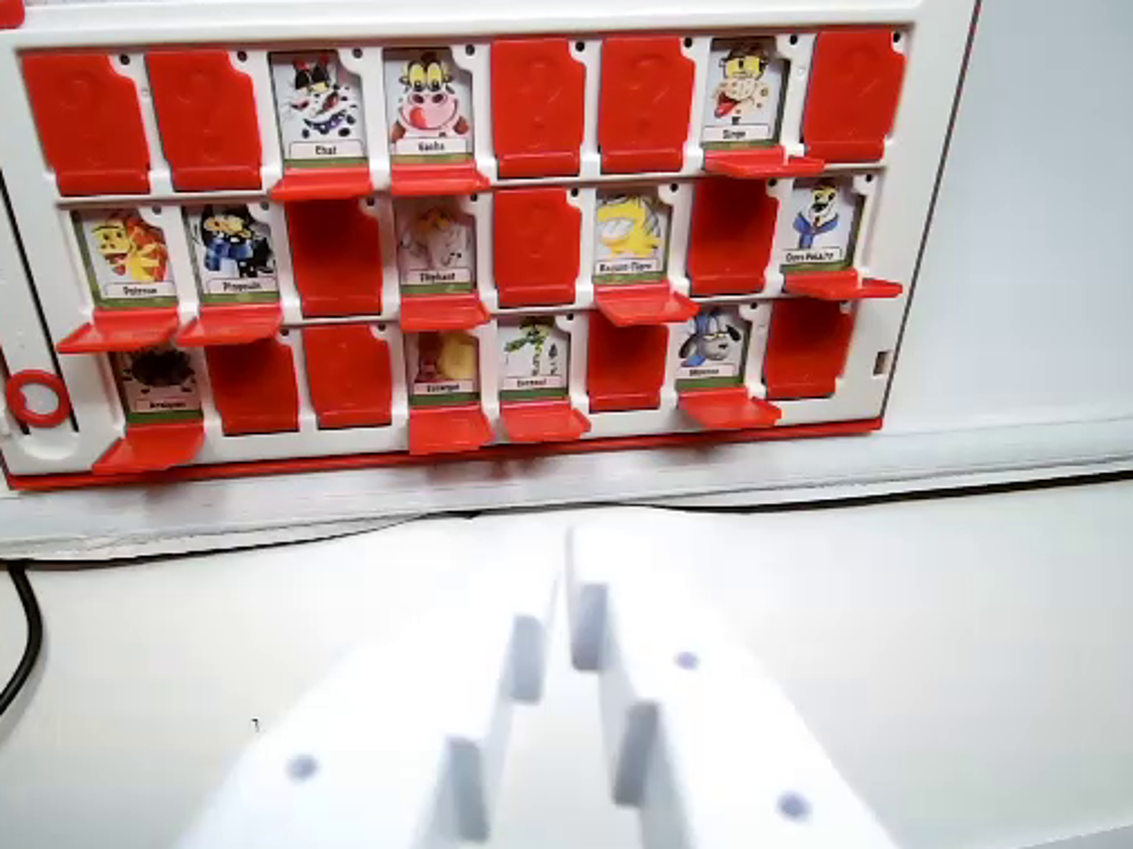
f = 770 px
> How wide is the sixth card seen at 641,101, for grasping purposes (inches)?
Best guess: 1.1in.
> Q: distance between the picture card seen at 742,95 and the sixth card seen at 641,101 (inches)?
1.4in or so.
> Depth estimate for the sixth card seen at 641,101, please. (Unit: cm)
It's roughly 22.9cm from the lens.
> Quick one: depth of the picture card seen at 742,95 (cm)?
Around 23.8cm.
